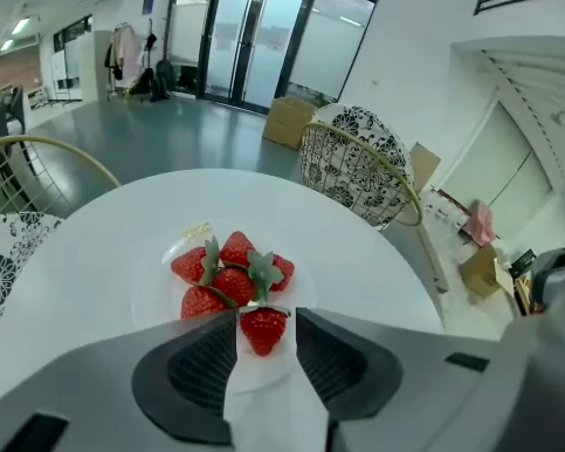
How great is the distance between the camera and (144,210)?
197mm

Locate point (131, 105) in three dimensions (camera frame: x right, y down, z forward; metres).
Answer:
(-2.636, -2.156, 2.130)

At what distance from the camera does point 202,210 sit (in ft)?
0.76

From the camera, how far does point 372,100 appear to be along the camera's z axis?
223.2 cm

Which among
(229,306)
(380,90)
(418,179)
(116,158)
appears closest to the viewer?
(229,306)

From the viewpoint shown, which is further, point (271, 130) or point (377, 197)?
point (271, 130)

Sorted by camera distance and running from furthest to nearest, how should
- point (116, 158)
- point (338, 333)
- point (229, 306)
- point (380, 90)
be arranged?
point (380, 90) > point (116, 158) > point (229, 306) > point (338, 333)

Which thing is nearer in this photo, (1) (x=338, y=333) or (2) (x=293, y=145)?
(1) (x=338, y=333)

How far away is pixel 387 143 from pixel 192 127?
8.434 feet

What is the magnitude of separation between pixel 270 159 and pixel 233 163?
0.46 m

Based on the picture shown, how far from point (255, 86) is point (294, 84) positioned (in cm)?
67.6

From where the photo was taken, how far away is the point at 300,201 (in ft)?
1.02

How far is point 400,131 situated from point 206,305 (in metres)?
3.40

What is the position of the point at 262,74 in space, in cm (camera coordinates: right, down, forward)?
(-29.2, -258.3, 244.7)

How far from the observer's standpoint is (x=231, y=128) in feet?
7.60

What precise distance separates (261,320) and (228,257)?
64mm

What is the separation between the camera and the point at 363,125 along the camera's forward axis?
0.36m

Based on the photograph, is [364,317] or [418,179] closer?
[364,317]

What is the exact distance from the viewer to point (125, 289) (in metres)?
0.13

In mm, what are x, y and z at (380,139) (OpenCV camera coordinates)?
(226, -194, 356)

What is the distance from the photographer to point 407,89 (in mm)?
1969

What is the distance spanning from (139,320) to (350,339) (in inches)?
6.54

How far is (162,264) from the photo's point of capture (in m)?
0.16
